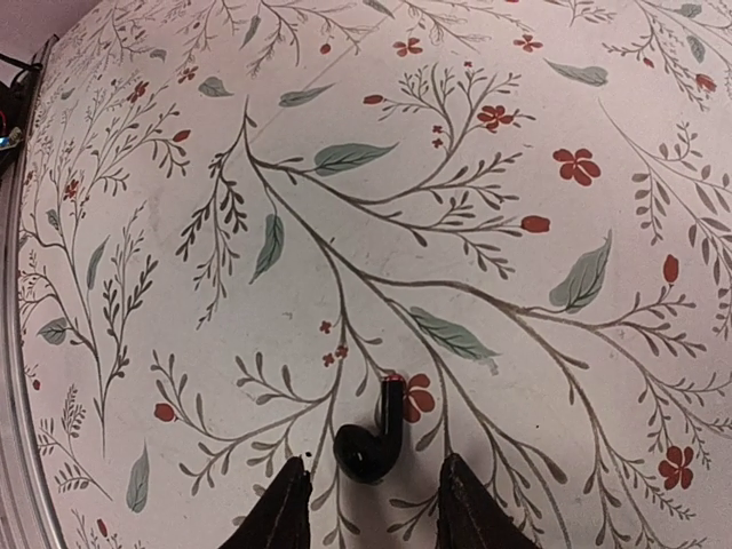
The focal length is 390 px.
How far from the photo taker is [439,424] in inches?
4.11

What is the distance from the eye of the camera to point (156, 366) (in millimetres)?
134

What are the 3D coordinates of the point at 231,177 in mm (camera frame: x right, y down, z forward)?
(-57, -40, 155)

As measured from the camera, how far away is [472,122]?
0.443 feet

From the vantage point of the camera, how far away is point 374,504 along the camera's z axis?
101 mm

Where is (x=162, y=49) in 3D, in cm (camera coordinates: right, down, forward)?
(-14.6, -15.9, 22.1)

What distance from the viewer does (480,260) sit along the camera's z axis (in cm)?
11.7

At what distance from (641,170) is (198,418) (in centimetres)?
18.0

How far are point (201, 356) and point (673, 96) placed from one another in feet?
0.707

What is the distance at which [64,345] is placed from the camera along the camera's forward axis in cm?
15.3

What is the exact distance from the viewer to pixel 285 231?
0.455 ft

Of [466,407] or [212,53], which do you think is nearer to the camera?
[466,407]

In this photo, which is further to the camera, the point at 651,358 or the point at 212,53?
the point at 212,53

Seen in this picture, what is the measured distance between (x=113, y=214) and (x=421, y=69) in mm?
165

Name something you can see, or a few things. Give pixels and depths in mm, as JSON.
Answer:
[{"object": "floral table", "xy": [344, 172], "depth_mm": 141}, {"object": "black earbud", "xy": [372, 444], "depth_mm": 103}]

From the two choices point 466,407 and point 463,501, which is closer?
point 463,501

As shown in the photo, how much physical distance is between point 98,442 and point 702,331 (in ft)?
0.760

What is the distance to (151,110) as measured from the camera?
19.4cm
